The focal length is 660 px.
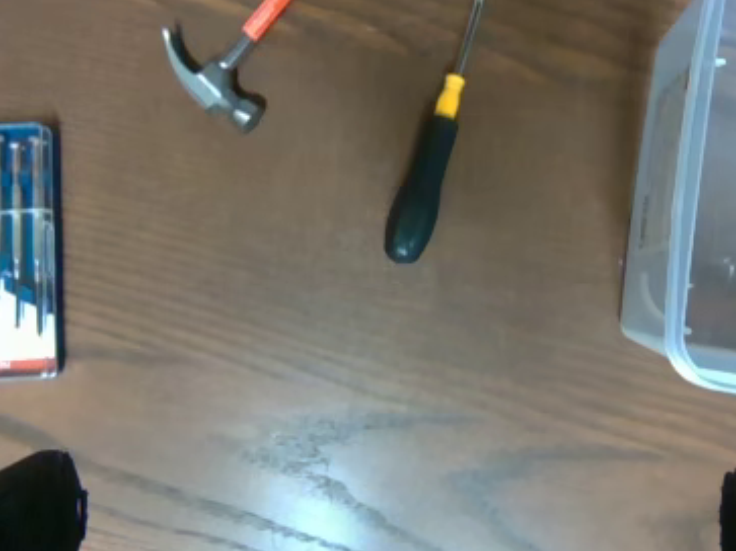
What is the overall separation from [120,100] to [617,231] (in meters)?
0.271

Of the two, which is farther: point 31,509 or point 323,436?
point 323,436

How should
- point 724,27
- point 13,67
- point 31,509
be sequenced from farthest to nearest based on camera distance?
point 13,67
point 724,27
point 31,509

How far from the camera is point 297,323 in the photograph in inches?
13.57

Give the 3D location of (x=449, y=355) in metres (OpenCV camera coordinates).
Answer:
(0.042, 0.041, 0.339)

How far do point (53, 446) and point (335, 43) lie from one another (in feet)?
0.842

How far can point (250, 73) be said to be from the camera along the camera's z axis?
1.148 ft

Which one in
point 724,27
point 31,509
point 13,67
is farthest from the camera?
point 13,67

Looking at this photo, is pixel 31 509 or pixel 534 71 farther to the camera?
pixel 534 71

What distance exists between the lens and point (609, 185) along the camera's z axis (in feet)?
1.102

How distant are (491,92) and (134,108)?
0.189 meters

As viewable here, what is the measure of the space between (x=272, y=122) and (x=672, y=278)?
21.2 cm

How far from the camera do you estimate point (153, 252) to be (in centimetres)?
35.0

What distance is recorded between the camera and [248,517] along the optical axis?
0.343 m

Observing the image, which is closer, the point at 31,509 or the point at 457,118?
the point at 31,509

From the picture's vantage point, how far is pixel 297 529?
342mm

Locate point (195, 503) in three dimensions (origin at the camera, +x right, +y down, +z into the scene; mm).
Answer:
(-88, 117, 345)

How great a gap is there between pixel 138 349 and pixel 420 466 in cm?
15.8

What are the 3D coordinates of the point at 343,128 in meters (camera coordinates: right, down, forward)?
(-0.012, -0.077, 0.346)

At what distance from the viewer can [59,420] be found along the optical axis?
1.151ft

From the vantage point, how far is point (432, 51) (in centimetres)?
34.4

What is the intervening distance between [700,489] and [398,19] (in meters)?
0.290

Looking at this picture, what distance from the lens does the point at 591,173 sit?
33.7 centimetres
